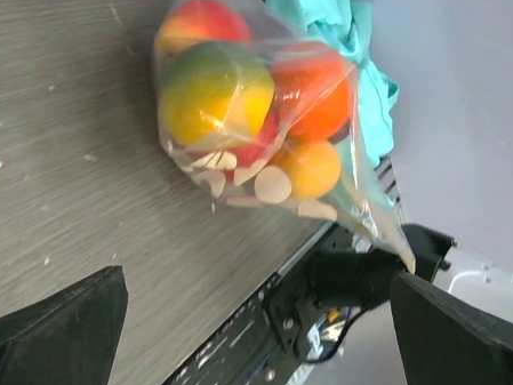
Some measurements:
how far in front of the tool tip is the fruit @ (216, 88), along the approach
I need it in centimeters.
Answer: 14.6 cm
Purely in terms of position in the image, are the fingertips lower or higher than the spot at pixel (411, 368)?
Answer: higher
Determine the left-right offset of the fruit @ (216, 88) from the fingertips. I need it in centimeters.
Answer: 2.6 cm left
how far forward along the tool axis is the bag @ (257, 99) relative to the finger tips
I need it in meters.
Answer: 0.153 m
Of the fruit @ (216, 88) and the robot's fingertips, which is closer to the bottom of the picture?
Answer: the robot's fingertips
